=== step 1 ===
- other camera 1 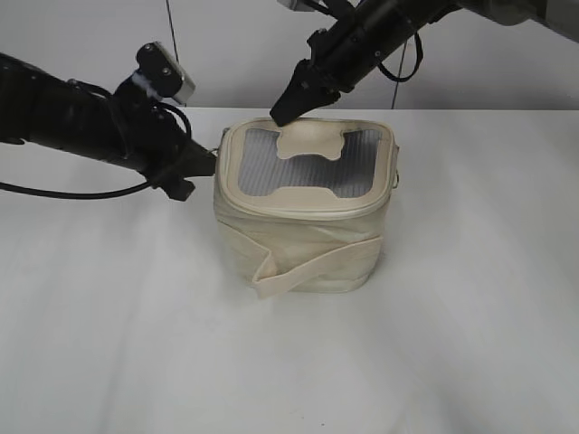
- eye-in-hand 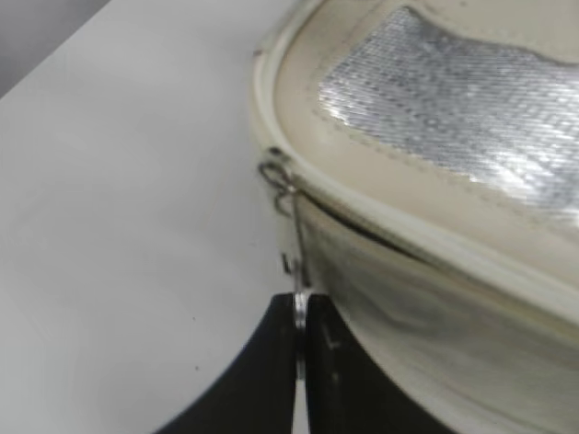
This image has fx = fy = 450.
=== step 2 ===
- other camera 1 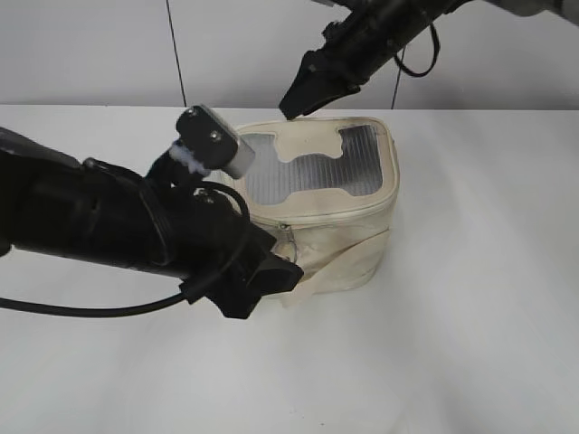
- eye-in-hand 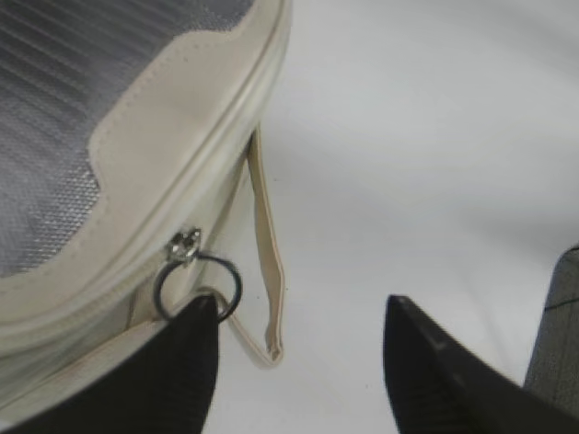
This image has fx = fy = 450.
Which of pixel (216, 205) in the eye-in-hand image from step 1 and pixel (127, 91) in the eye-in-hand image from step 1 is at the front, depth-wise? Pixel (216, 205) in the eye-in-hand image from step 1
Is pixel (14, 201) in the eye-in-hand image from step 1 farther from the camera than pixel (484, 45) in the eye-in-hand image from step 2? No
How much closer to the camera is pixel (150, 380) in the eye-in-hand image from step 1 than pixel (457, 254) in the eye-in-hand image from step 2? 7.0 centimeters
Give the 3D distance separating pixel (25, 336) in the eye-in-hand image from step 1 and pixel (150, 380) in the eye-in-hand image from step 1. Approximately 6.4 centimeters
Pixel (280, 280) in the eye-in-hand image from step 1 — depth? Approximately 21.7 centimeters
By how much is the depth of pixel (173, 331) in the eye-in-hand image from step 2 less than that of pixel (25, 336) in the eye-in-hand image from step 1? 11.5 centimeters
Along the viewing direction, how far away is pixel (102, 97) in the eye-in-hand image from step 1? Approximately 27.2 centimeters
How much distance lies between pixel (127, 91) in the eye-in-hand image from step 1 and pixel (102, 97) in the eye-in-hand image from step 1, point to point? Approximately 1.5 centimeters
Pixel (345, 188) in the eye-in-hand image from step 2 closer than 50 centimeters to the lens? Yes
